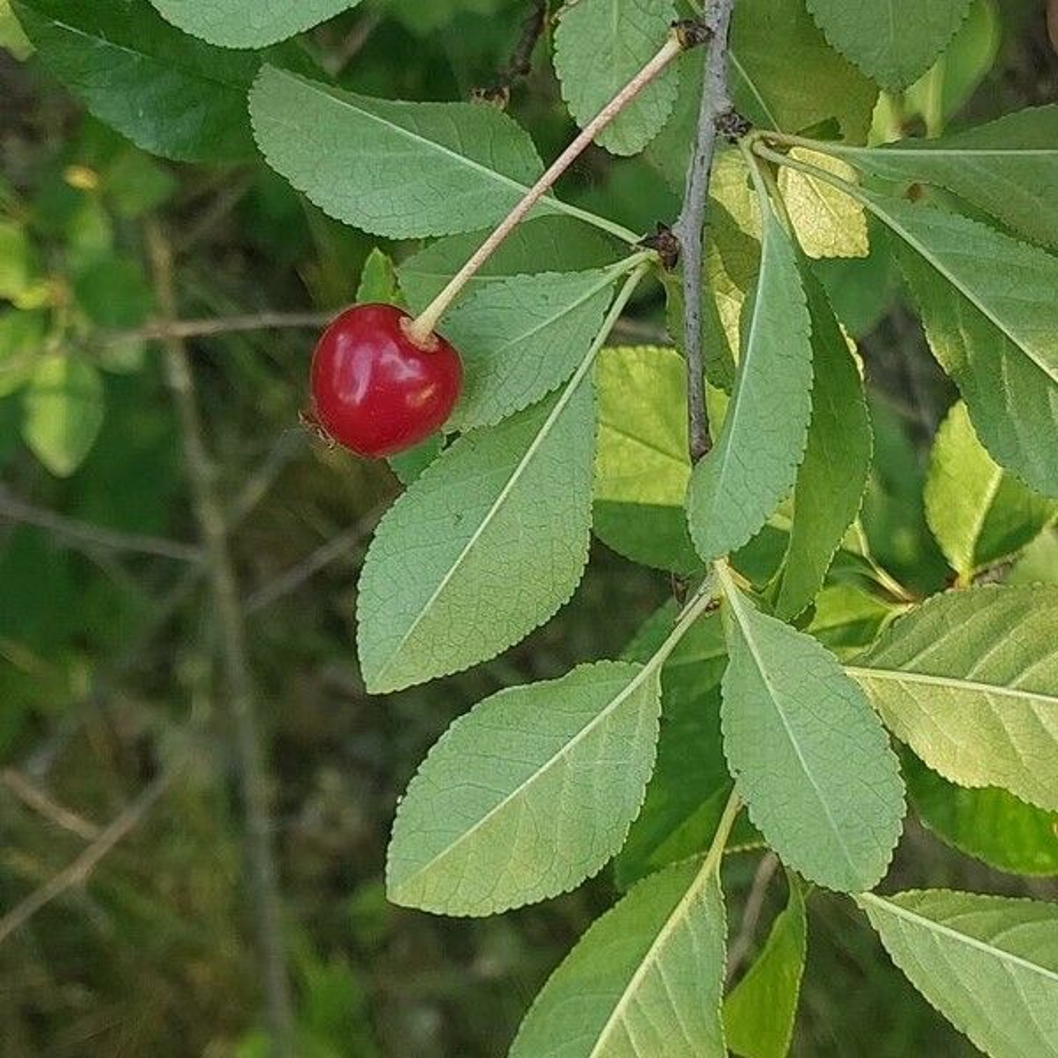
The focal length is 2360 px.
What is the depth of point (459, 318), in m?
0.237
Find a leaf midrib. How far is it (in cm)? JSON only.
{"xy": [489, 512], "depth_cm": 23.4}
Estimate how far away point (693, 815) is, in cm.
29.0
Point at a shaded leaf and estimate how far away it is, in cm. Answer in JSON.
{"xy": [759, 409], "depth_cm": 22.1}
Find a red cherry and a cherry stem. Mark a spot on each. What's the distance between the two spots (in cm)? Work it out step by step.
Red cherry: at (381, 381), depth ≈ 22.5 cm
Cherry stem: at (536, 193), depth ≈ 22.2 cm
Gap across the image ≈ 2.3 cm
Depth gap = 22.5 - 22.2 = 0.3 cm
Straight-line distance = sqrt(gap across the image^2 + depth gap^2) = sqrt(2.3^2 + 0.3^2) = 2.3 cm
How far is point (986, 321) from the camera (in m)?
0.241
